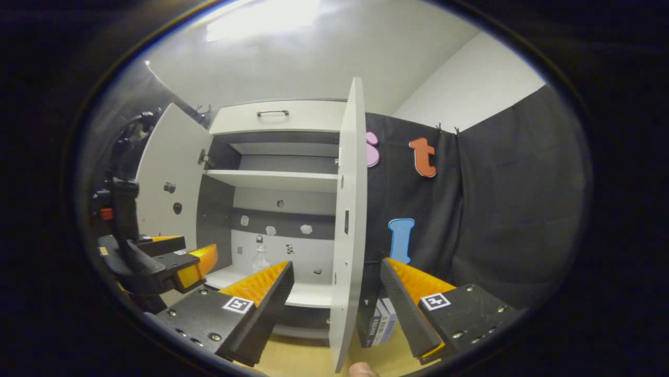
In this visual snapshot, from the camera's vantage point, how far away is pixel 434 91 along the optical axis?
127.8cm

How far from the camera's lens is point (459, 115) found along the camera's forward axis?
0.97 m

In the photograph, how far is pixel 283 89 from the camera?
68.94 inches

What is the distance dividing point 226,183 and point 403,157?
0.92m

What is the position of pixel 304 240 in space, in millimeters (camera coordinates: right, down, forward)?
(-137, 257, 734)

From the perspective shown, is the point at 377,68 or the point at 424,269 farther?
the point at 377,68

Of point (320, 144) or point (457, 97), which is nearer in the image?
point (320, 144)

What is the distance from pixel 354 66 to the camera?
54.56 inches

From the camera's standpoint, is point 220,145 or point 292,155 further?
point 292,155

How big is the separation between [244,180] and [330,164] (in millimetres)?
391

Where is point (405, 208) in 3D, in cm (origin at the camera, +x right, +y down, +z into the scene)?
(36.1, 10.3, 81.1)

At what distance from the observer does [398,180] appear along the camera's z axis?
0.83 m

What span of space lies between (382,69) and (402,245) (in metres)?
2.00

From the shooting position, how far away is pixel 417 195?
2.718 ft

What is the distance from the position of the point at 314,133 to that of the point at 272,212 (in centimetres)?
45.5

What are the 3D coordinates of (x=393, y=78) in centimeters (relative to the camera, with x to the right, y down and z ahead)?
(71.2, -153.9, 152.6)

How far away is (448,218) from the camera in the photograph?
78.5cm

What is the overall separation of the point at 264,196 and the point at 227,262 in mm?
434

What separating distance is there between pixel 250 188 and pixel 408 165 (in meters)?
0.83

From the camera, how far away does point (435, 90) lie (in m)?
1.26

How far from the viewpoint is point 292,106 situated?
0.52 m

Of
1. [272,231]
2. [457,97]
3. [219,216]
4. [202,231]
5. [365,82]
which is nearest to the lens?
[202,231]

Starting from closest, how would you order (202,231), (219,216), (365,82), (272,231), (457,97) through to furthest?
(202,231)
(219,216)
(272,231)
(457,97)
(365,82)
